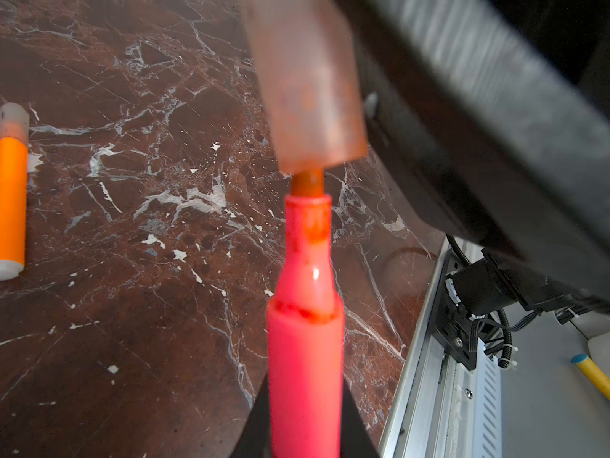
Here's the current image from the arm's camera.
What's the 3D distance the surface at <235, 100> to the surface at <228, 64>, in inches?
3.7 inches
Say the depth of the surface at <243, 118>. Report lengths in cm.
36.2 centimetres
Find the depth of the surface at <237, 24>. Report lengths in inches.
20.9 inches
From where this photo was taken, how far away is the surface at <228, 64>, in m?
0.423 metres
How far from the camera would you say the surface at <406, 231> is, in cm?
42.5 centimetres
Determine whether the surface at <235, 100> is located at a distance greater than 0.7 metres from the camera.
no
